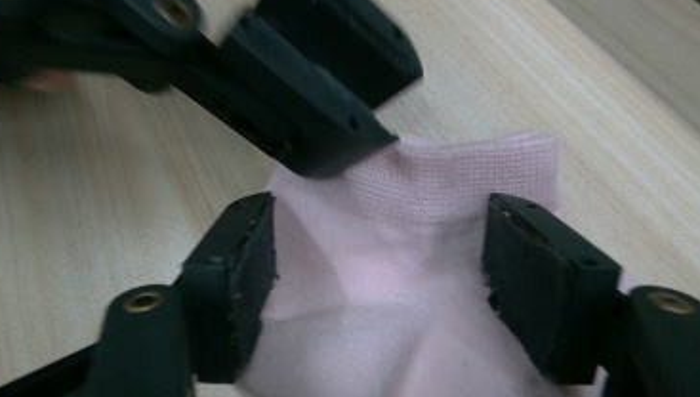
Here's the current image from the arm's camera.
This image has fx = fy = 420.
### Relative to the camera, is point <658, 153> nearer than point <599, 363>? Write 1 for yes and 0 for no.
0

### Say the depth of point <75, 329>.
11.9 cm.

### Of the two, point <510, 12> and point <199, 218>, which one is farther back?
Point <510, 12>.

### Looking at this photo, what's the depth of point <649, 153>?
12.8 cm.

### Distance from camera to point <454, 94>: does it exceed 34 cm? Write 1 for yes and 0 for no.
0

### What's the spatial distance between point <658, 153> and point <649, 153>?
0.3 cm.

